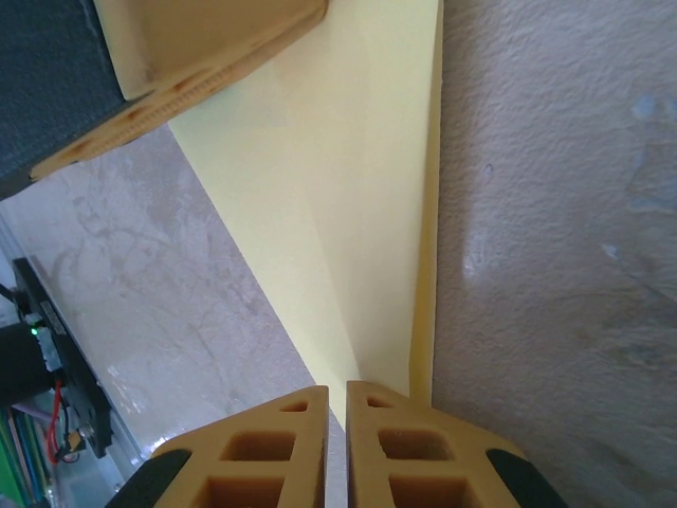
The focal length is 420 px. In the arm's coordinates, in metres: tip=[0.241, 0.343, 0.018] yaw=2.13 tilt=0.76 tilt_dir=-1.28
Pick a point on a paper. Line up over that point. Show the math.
Paper: at (313, 156)
Where the gripper would land: (360, 387)
Offset right in the image ~ -0.012 m
Offset up in the image ~ 0.054 m
Image right, in the arm's axes = (cos(yaw), sin(yaw)) = (cos(2.13), sin(2.13)) = (-0.531, 0.848)
Image up, in the arm's axes = (-sin(yaw), cos(yaw)) = (-0.848, -0.531)
Move = offset right * image right + offset up * image up = -0.012 * (-0.531, 0.848) + 0.054 * (-0.848, -0.531) = (-0.039, -0.039) m
Goal = tip + move = (0.241, 0.343) + (-0.039, -0.039) = (0.202, 0.304) m
Length of the move = sqrt((-0.039)**2 + (-0.039)**2) = 0.055 m
Already lined up (within 0.02 m)? 0.055 >= 0.02, so no
